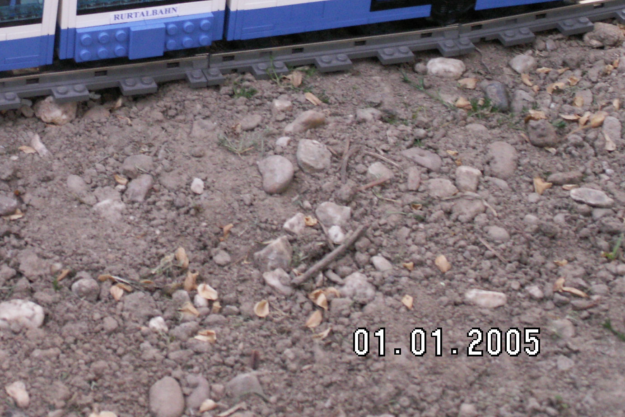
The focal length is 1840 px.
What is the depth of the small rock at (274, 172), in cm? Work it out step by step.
Edge pixels: (275, 155), (275, 193)
Actual size ≈ 1.7 cm
Size in the image = 193 - 155 = 38 px
Distance from the camera = focal length × actual size / size in the image = 1840 × 1.7 / 38 = 82.3 cm
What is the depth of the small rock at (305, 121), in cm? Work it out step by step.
Edge pixels: (284, 129), (324, 115)
Actual size ≈ 2.0 cm
Size in the image = √((324 - 284)² + (129 - 115)²) = 42 px
Distance from the camera = focal length × actual size / size in the image = 1840 × 2.0 / 42 = 87.6 cm
